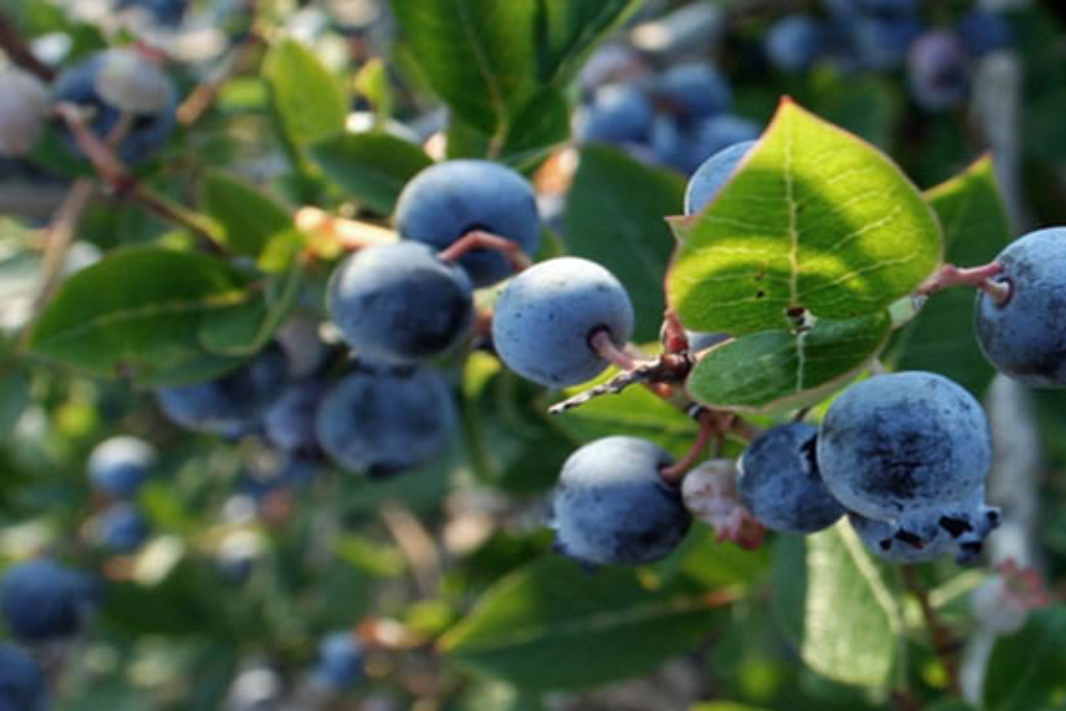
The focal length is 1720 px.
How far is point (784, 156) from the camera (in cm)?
11.8
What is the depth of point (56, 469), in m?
0.30
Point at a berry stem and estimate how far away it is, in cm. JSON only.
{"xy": [967, 279], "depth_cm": 12.6}
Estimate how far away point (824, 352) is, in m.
0.13
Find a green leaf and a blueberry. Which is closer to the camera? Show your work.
Green leaf: at (581, 627), depth ≈ 20.3 cm
Blueberry: at (1063, 310), depth ≈ 12.5 cm
Compare the depths: 12.5 < 20.3
Answer: blueberry
